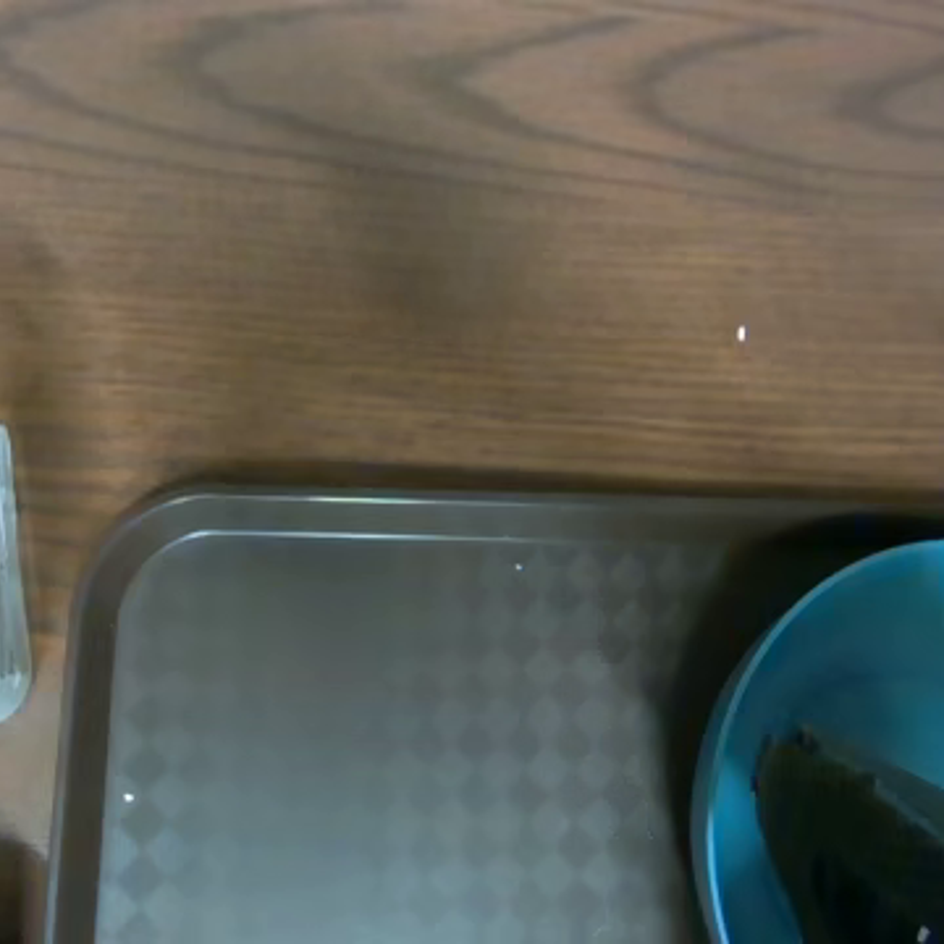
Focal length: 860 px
is the dark brown serving tray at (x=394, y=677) left of the jaws No.
Advance the TCP 8 cm along its approach direction: would it remain short of the dark brown serving tray? Yes.
